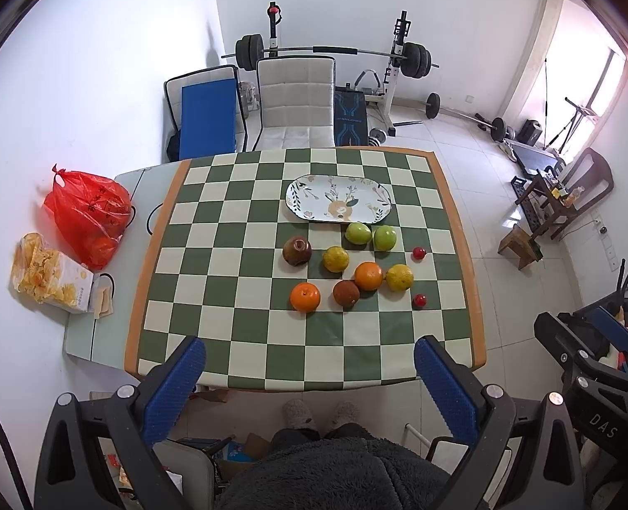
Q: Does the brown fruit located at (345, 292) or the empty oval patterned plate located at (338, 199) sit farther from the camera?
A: the empty oval patterned plate
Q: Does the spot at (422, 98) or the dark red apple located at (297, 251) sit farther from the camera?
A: the spot at (422, 98)
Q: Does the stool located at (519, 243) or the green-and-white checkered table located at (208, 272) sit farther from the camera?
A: the stool
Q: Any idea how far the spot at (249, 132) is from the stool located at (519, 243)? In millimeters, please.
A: 1862 millimeters
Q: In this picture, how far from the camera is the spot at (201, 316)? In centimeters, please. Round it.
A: 52 centimeters
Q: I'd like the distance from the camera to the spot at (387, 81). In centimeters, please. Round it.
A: 180 centimeters
